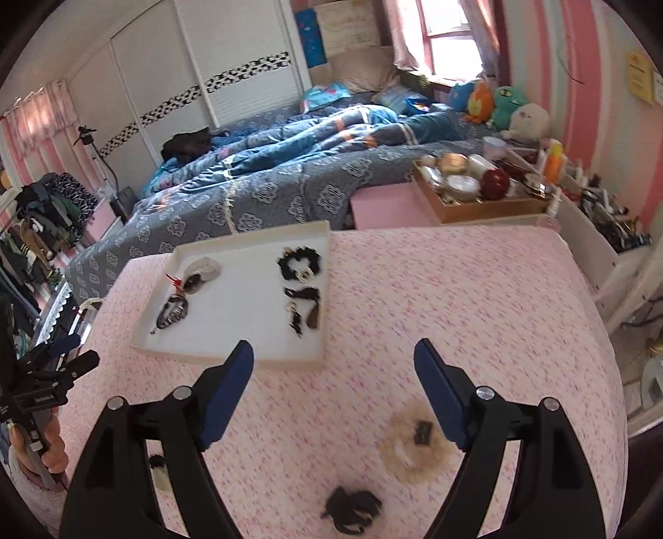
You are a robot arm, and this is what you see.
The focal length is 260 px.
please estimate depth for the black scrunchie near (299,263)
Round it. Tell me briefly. Roughly 0.40m.
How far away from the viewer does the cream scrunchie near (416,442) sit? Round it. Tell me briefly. 0.19m.
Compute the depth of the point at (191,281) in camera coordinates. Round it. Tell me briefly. I'd estimate 0.41m.
